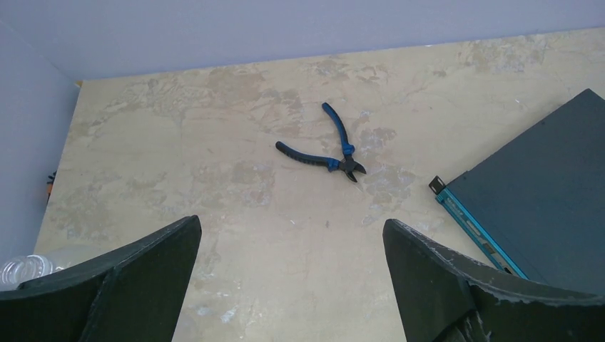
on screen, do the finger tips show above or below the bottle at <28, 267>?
The finger tips appear above the bottle at <28, 267> in the image.
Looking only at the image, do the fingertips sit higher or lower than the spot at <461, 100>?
The fingertips are lower in the image.
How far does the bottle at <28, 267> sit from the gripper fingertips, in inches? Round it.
I'd put it at 11 in.
